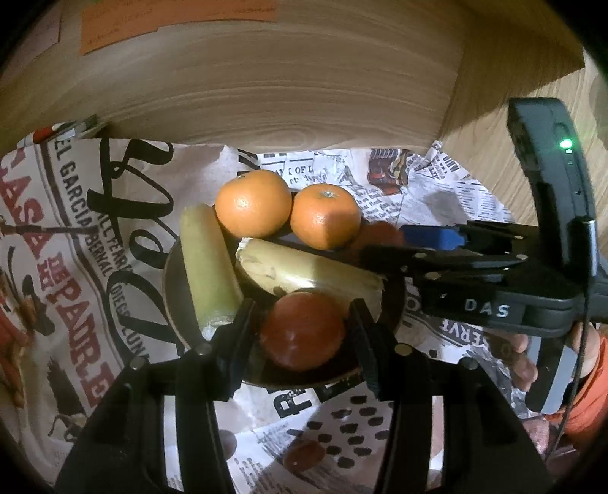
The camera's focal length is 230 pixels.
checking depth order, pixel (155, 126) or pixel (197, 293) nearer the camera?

pixel (197, 293)

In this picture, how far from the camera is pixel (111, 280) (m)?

about 0.157 m

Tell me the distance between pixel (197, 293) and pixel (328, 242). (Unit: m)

about 0.113 m

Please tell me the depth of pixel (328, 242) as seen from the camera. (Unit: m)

about 0.197 m

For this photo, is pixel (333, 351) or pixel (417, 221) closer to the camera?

pixel (333, 351)

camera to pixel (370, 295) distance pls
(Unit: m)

about 0.144 m

